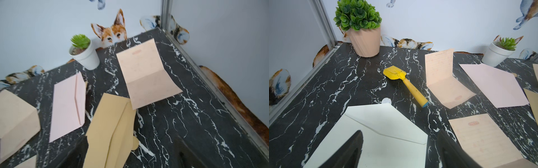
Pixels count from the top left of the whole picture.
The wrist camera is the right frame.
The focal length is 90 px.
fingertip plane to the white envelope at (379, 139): 7 cm
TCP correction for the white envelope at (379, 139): 5 cm to the left and 12 cm down
